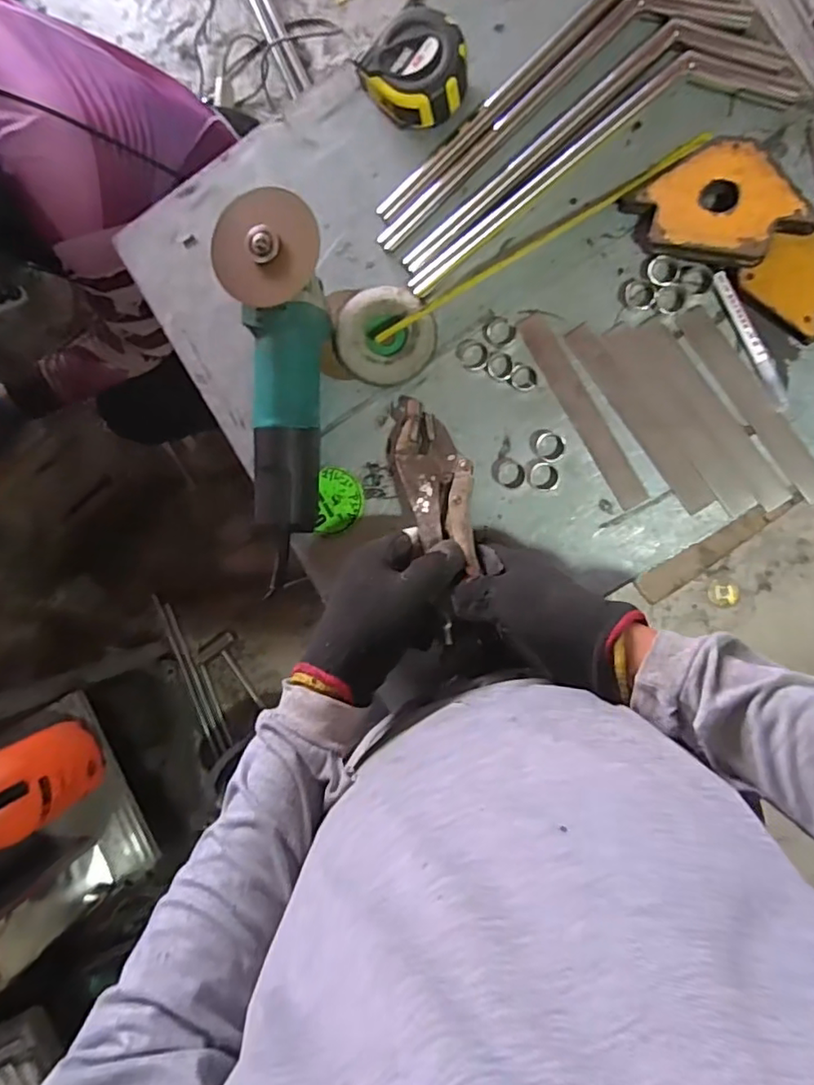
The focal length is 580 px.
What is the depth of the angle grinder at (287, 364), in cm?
50.7
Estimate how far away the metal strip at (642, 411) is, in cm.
51.5
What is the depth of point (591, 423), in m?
0.517
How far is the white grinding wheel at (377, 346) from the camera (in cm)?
53.1
